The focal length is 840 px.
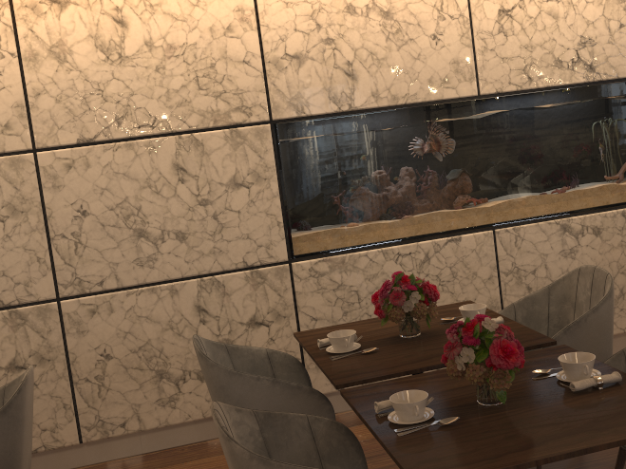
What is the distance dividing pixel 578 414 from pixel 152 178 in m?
2.77

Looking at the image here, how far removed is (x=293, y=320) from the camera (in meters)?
4.79

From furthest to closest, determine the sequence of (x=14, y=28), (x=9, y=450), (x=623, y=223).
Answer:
1. (x=623, y=223)
2. (x=14, y=28)
3. (x=9, y=450)

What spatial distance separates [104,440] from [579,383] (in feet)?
9.49

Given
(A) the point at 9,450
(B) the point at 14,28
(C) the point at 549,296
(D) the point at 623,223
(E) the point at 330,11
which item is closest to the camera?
(A) the point at 9,450

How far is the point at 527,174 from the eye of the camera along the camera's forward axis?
501cm

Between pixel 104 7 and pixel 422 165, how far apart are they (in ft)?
6.40

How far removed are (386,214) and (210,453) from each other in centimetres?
163

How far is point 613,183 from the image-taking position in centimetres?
513

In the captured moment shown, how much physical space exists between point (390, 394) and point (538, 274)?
2430 mm

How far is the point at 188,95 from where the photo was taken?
4550 millimetres

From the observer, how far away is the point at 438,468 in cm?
228

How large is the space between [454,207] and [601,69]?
1259mm

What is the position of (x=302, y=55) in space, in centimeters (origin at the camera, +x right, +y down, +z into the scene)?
(-6, -100, 465)

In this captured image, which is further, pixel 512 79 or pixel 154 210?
pixel 512 79

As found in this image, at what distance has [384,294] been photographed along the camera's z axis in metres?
3.56

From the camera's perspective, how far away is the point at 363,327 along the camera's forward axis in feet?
12.8

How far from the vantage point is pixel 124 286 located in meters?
4.59

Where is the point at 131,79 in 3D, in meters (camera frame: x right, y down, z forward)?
(-0.96, -0.82, 4.49)

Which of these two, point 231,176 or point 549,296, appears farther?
point 231,176

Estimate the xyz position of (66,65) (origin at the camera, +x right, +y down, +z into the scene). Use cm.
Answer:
(-128, -88, 442)

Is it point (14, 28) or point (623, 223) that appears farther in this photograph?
point (623, 223)

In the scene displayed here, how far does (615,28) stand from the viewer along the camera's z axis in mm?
5007
